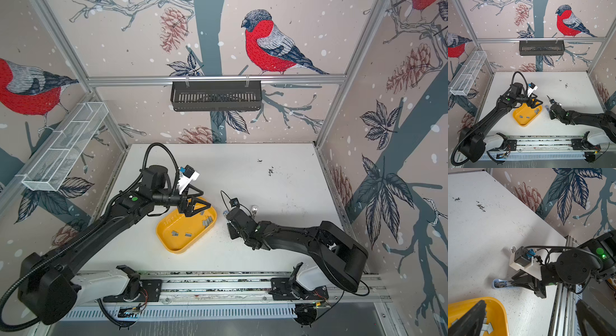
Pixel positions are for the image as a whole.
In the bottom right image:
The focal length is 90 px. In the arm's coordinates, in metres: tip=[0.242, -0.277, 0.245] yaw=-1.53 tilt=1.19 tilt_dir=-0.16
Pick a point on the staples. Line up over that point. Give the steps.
Staples: pixel (486, 326)
Where the gripper would land: (492, 321)
Offset right in the image ≈ -0.011 m
Offset up in the image ≈ -0.011 m
Image right, in the arm's axes = (cos(yaw), sin(yaw)) = (cos(-1.53), sin(-1.53)) = (0.041, -0.999)
Image up, in the arm's axes = (-sin(yaw), cos(yaw)) = (0.999, 0.041)
Move = offset right × image right + offset up × image up = -0.011 × (0.041, -0.999) + (-0.011) × (0.999, 0.041) = (-0.011, 0.011) m
Goal = tip + move = (0.242, -0.277) + (-0.011, 0.011) = (0.231, -0.266) m
Distance to move = √((-0.011)² + 0.011²) = 0.016 m
Already lined up (within 0.02 m)? 0.016 < 0.02, so yes
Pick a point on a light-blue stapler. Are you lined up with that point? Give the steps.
Light-blue stapler: pixel (498, 283)
Where the gripper would land: (492, 321)
Offset right in the image ≈ -0.002 m
Offset up in the image ≈ 0.091 m
Image right, in the arm's axes = (cos(yaw), sin(yaw)) = (cos(-1.53), sin(-1.53)) = (0.041, -0.999)
Image up, in the arm's axes = (-sin(yaw), cos(yaw)) = (0.999, 0.041)
Move = offset right × image right + offset up × image up = -0.002 × (0.041, -0.999) + 0.091 × (0.999, 0.041) = (0.091, 0.006) m
Goal = tip + move = (0.242, -0.277) + (0.091, 0.006) = (0.333, -0.271) m
Distance to move = √(0.091² + 0.006²) = 0.091 m
Lined up (within 0.02 m)? 0.091 ≥ 0.02, so no
